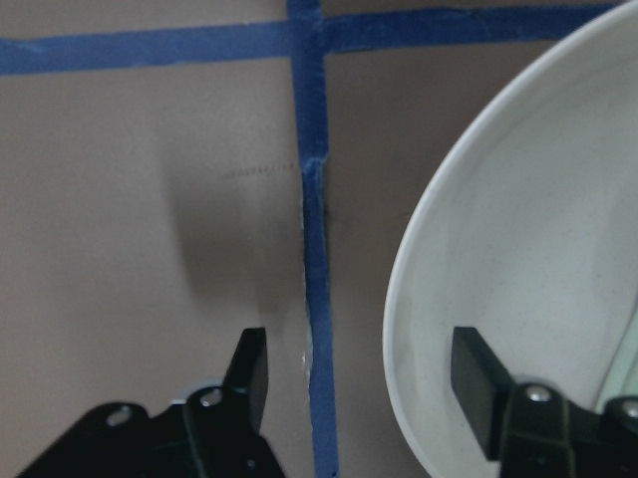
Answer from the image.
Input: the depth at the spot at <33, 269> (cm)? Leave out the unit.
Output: 15.9
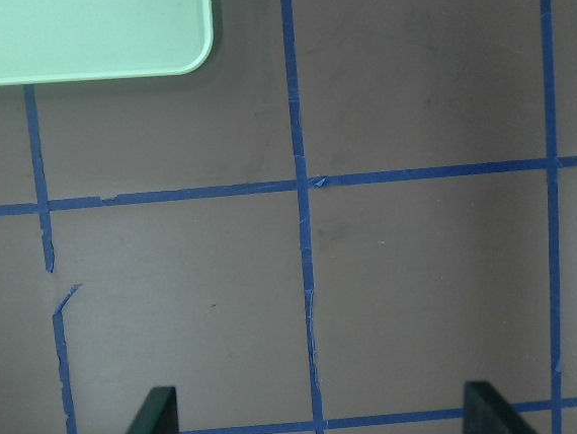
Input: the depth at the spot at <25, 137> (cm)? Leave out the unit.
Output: 43.2
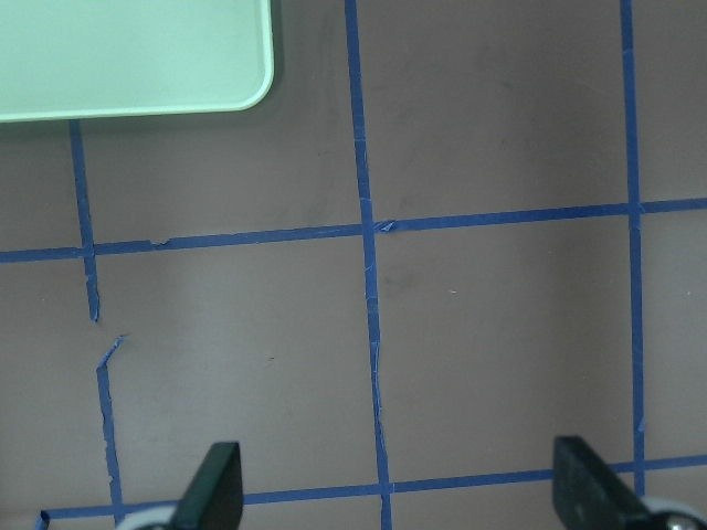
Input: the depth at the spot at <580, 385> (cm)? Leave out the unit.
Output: 46.7
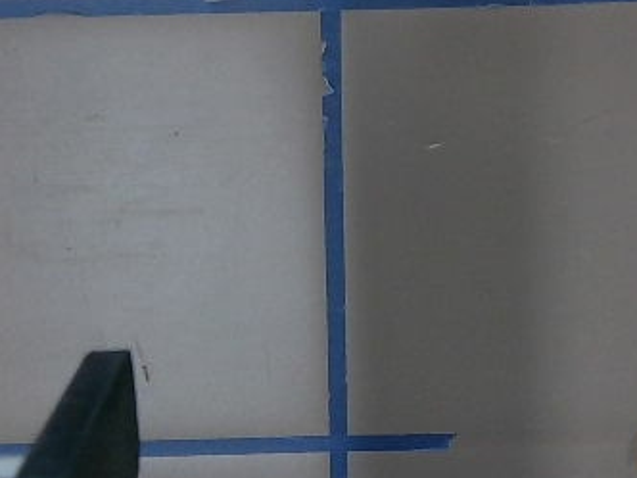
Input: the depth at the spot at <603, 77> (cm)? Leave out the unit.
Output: 43.1
